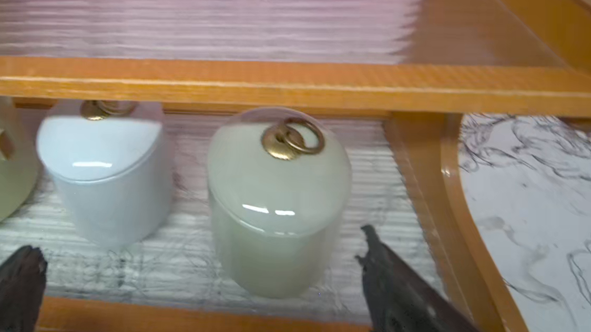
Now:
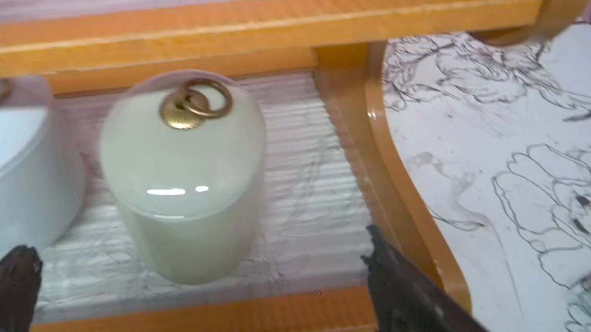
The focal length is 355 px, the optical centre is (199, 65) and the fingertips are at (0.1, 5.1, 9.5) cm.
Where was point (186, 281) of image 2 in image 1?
[260, 293]
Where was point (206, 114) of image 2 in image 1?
[302, 149]
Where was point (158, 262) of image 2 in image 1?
[237, 271]
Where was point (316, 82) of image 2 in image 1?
[386, 132]
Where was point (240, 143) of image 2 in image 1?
[328, 179]
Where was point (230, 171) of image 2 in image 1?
[317, 202]
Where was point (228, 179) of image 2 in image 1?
[315, 209]
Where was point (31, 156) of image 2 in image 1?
[145, 162]
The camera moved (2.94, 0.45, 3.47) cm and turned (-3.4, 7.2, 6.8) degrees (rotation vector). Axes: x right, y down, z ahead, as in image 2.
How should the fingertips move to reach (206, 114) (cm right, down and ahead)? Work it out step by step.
Match in image 1: (302, 149)
Lens distortion: small
With the camera's turn undone = (302, 149) rotated by (3.4, -7.2, -6.8) degrees = (262, 115)
Parallax in x = 262 - 206 = 56 px
Pixels from centre = 262 - 199 = 63 px
Depth = (focal length * move right - pixels from centre * move ahead) / parallax = (355 * 2.94 - 63 * 3.47) / 56 = (1043.7 - 218.61) / 56 = 825.09 / 56 = 14.7 cm
Right of the camera = (x - centre x) * depth / focal length = (206 - 199) * 14.7 / 355 = 0.3 cm
Down from the camera = (y - centre y) * depth / focal length = (114 - 65) * 14.7 / 355 = 2.0 cm
From the fingertips = (right, down, depth) - fingertips = (0.3, 2.0, 14.7) - (0.1, 5.1, 9.5) = (0.2, -3.1, 5.2) cm
Between the fingers? no
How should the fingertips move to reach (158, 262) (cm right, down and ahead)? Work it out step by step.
Match in image 1: (237, 271)
Lens distortion: small
With the camera's turn undone = (237, 271) rotated by (3.4, -7.2, -6.8) degrees = (214, 239)
Parallax in x = 214 - 158 = 56 px
Pixels from centre = 214 - 199 = 15 px
Depth = (focal length * move right - pixels from centre * move ahead) / parallax = (355 * 2.94 - 15 * 3.47) / 56 = (1043.7 - 52.05) / 56 = 991.65 / 56 = 17.7 cm
Right of the camera ≈ -2.0 cm
Down from the camera ≈ 9.3 cm
From the fingertips = (right, down, depth) - fingertips = (-2.0, 9.3, 17.7) - (0.1, 5.1, 9.5) = (-2.1, 4.2, 8.2) cm
Between the fingers? no
